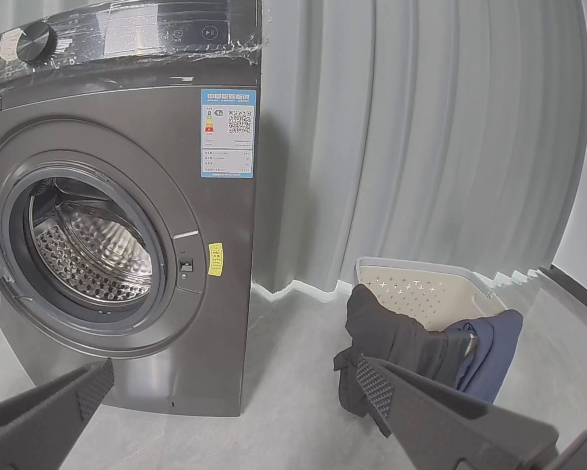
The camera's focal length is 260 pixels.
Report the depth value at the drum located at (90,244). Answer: Its depth is about 59.0 cm.
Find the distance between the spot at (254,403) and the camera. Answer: Roughly 62.9 cm.
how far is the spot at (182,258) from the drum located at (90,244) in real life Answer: Straight line: 46.3 cm.
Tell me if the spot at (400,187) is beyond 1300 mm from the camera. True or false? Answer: false
